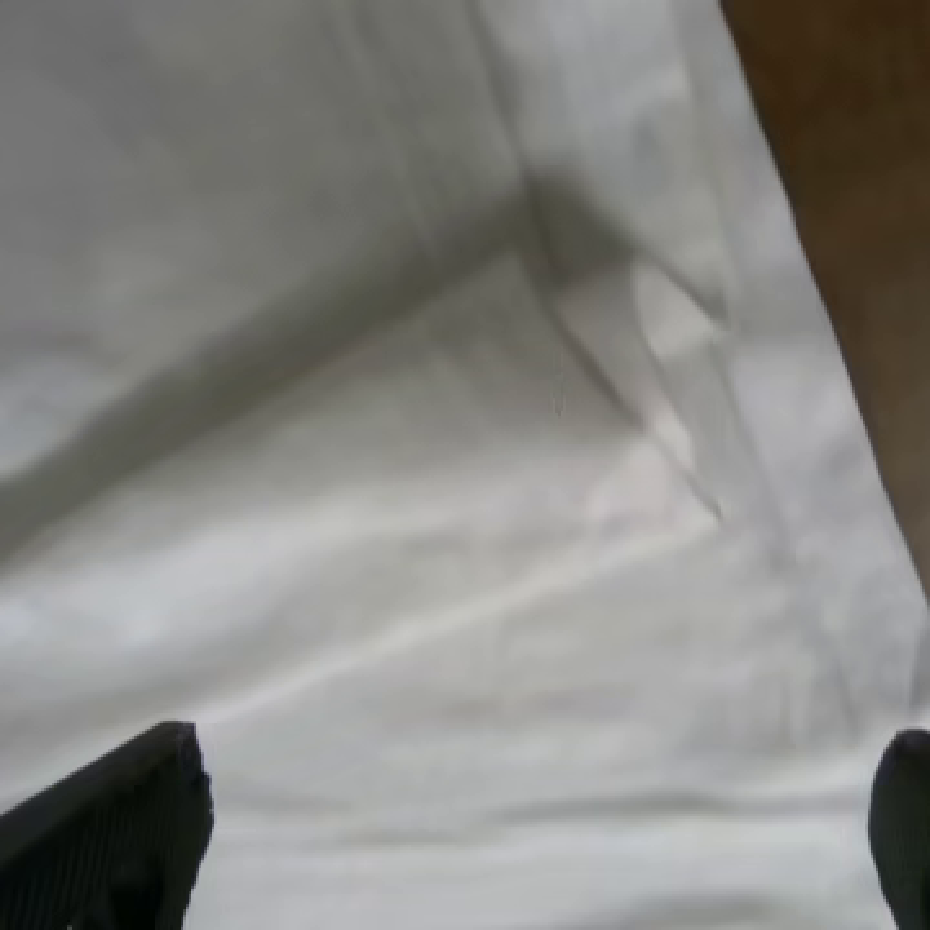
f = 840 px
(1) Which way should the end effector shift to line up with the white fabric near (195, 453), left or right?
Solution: Left
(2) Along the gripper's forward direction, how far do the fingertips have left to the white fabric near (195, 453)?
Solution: ~3.1 inches
